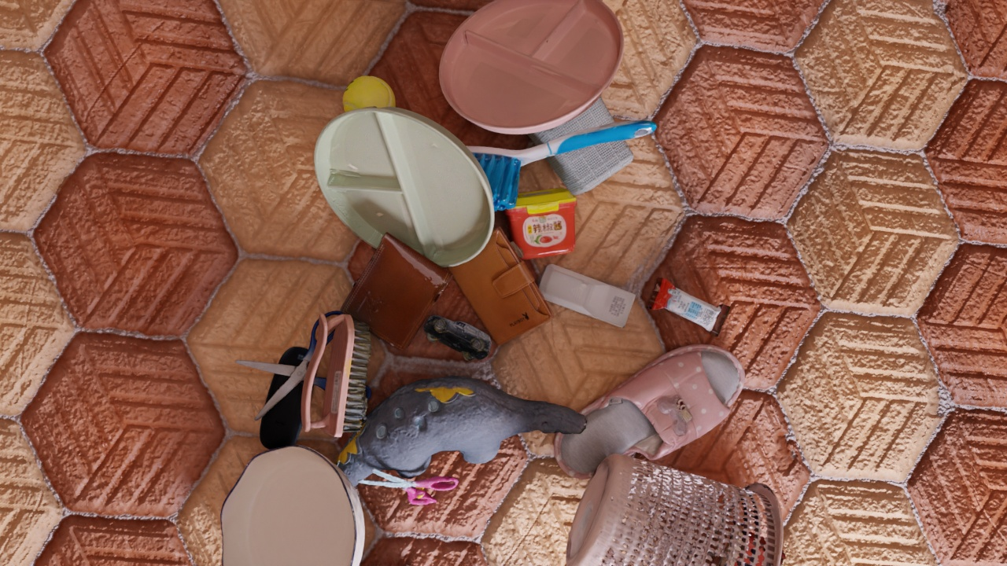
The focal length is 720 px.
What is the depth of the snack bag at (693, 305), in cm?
95.6
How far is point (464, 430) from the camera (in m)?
0.852
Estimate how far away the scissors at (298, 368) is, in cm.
90.4
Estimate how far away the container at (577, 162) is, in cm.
91.4
